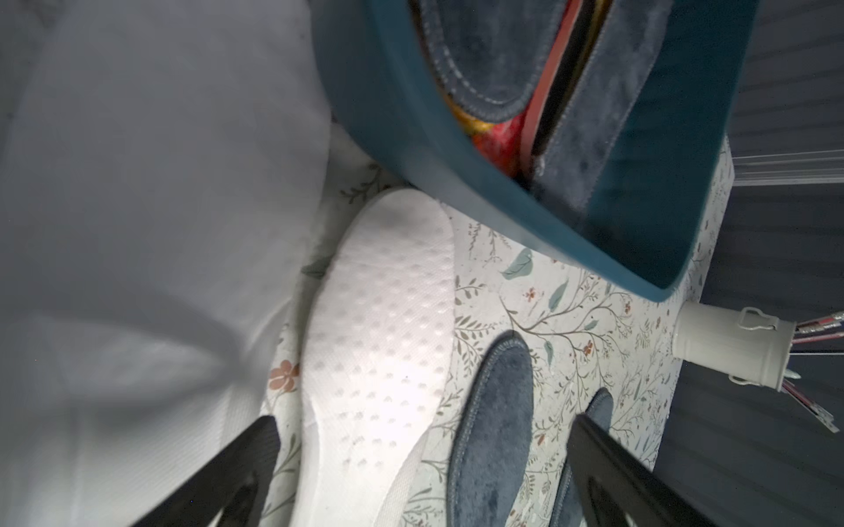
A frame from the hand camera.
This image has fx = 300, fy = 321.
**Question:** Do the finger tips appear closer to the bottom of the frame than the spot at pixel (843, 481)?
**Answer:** no

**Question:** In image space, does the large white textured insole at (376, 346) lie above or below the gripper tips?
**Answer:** above

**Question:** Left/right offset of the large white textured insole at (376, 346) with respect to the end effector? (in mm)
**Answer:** 22 left

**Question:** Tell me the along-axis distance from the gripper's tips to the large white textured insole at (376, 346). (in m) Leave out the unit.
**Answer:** 0.048

